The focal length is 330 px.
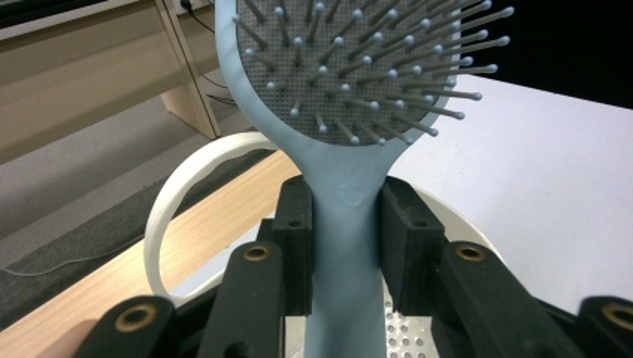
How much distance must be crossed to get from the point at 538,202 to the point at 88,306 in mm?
407

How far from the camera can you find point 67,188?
150.7 centimetres

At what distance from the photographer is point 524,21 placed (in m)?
0.69

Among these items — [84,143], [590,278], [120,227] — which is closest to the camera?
[590,278]

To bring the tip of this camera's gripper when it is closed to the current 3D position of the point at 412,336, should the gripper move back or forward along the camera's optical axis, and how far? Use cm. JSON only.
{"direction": "forward", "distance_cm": 9.5}

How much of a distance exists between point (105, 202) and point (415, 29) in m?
1.63

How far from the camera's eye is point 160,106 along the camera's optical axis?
2.02 meters

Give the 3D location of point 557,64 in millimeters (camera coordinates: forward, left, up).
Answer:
(684, -513, 244)

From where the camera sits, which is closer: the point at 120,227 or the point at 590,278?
the point at 590,278

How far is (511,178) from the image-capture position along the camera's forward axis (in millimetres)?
306

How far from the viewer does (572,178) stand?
0.30 meters

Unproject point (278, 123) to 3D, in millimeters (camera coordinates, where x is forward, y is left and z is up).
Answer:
(86, 10, 15)

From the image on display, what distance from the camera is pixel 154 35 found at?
1.28 meters

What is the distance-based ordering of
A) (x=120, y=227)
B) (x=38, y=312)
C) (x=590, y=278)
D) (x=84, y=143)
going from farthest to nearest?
1. (x=84, y=143)
2. (x=120, y=227)
3. (x=38, y=312)
4. (x=590, y=278)

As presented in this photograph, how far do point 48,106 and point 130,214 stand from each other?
48.3cm

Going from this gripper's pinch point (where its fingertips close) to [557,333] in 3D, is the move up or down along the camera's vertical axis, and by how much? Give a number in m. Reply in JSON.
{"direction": "down", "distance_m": 0.017}

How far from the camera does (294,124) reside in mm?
86

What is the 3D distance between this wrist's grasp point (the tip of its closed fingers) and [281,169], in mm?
286

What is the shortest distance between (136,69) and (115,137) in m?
0.68

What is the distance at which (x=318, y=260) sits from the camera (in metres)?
0.09

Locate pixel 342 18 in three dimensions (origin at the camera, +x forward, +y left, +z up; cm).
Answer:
(8.0, -0.6, 4.0)

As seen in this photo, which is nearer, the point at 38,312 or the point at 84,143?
the point at 38,312

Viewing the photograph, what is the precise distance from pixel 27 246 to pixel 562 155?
1.69m

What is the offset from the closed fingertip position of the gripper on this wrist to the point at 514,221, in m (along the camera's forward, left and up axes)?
(0.156, -0.156, -0.028)

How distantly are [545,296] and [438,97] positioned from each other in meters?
0.21

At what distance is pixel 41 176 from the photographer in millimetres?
1608
